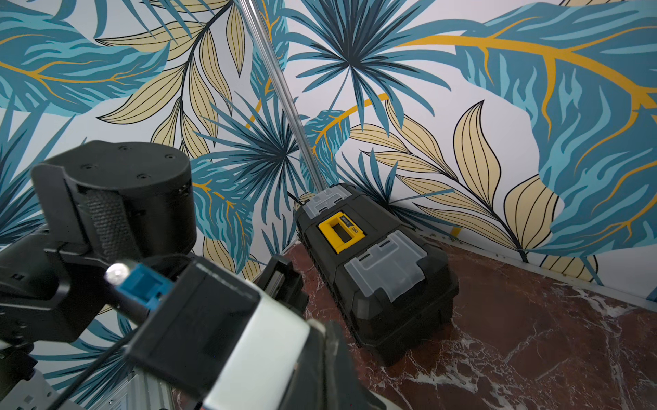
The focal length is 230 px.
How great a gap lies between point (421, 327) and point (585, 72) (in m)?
0.444

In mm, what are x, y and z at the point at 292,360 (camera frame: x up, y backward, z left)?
(-46, -72, 10)

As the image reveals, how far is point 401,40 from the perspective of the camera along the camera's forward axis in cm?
46.3

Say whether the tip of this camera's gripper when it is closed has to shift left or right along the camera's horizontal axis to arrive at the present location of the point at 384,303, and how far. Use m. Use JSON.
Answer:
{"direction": "right", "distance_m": 0.098}

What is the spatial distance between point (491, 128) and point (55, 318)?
60.2 centimetres

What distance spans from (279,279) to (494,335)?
1.585 feet

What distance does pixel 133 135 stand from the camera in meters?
0.564

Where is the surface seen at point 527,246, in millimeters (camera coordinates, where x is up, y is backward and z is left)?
(-94, -510, -454)

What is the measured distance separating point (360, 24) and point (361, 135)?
0.816 ft

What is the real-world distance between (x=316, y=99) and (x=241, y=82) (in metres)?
0.234

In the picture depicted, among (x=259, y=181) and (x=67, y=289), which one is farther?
(x=259, y=181)

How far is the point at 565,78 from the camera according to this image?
33.8 centimetres

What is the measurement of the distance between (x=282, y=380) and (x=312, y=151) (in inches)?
33.70

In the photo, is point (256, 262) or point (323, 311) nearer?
point (323, 311)

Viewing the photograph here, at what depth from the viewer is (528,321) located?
0.430 metres

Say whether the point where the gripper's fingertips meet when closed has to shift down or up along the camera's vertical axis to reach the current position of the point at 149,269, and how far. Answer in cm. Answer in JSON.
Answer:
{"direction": "up", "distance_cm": 2.8}

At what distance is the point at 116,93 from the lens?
53.2 cm

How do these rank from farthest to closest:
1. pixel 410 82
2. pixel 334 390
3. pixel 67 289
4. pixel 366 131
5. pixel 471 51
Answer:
pixel 366 131, pixel 410 82, pixel 471 51, pixel 67 289, pixel 334 390

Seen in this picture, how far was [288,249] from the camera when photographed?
2.771ft

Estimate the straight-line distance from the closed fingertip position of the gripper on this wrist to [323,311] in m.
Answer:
0.547

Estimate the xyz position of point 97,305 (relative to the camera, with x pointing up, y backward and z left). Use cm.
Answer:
(-7.0, -16.4, 16.1)

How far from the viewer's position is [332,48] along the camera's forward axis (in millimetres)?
584

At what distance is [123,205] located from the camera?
11.9cm

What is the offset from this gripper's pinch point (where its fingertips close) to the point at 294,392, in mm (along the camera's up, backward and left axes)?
(4, 34, 8)

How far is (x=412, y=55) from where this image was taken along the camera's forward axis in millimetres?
465

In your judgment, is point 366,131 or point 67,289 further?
point 366,131

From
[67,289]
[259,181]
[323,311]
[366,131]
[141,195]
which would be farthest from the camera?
[259,181]
